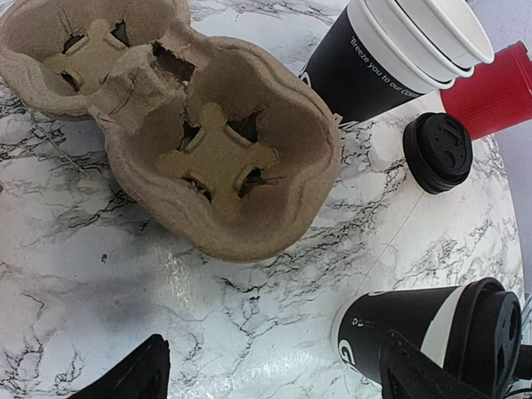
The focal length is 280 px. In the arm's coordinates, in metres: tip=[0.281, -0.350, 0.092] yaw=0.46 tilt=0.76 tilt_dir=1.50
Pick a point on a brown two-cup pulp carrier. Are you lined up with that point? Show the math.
Brown two-cup pulp carrier: at (208, 140)
Where the gripper would land if lowered vertically: (217, 314)
Gap right in the image ≈ -0.012 m
Gap up in the image ≈ 0.104 m
Image right, in the arm's axes = (cos(yaw), sin(yaw)) = (cos(0.46), sin(0.46)) = (0.896, 0.444)
Image up, in the arm's axes = (-sin(yaw), cos(yaw)) = (-0.444, 0.896)
Move = gap right × image right + gap up × image up = -0.012 × (0.896, 0.444) + 0.104 × (-0.444, 0.896) = (-0.057, 0.088) m
New position = tip + move = (0.281, -0.350) + (-0.057, 0.088) = (0.224, -0.262) m
Length of the move = √((-0.057)² + 0.088²) = 0.105 m
Lined up (within 0.02 m)? 0.105 ≥ 0.02, so no
